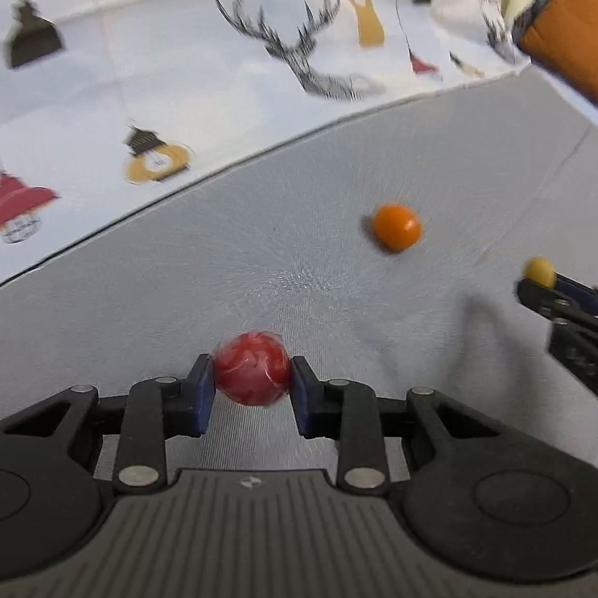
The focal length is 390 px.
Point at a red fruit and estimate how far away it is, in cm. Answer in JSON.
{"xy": [252, 370], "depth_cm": 14.0}
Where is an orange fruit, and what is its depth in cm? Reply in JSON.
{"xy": [398, 228], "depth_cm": 27.7}
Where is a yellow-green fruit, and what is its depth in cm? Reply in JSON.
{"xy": [539, 270], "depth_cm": 20.5}
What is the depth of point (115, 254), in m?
0.274
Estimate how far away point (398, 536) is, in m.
0.044
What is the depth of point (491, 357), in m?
0.232
